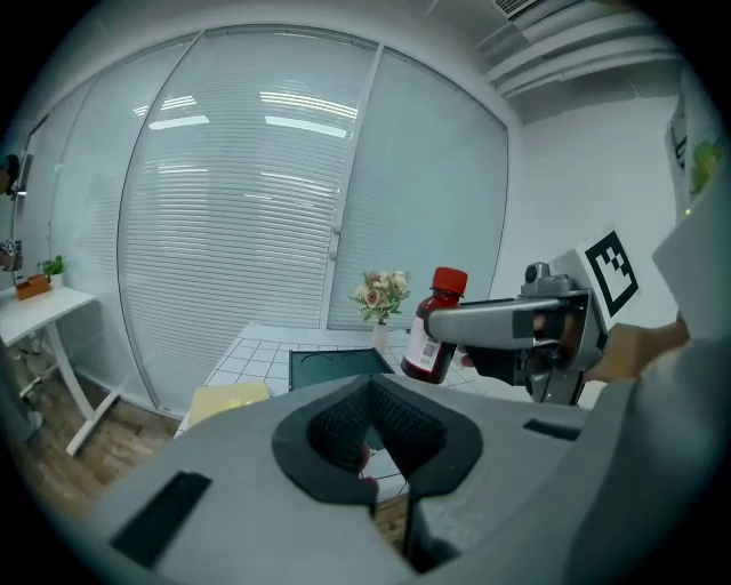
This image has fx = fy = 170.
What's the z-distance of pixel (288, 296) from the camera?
The depth is 68.3 cm.
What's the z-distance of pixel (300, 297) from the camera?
The depth is 69.9 cm.
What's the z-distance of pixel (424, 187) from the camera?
The depth is 75.3 cm.
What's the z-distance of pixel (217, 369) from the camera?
The depth is 35.2 cm.
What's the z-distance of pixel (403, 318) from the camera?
The depth is 88.0 cm.
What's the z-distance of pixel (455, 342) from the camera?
The depth is 11.5 cm.
